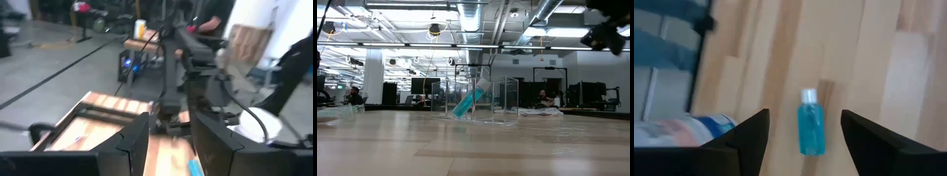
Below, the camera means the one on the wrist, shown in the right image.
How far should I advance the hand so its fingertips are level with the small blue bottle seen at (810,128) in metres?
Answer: About 0.086 meters
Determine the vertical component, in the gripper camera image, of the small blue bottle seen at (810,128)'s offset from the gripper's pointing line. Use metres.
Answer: Down: 0.070 meters
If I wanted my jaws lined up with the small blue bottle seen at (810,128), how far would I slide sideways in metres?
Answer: Right: 0.016 meters
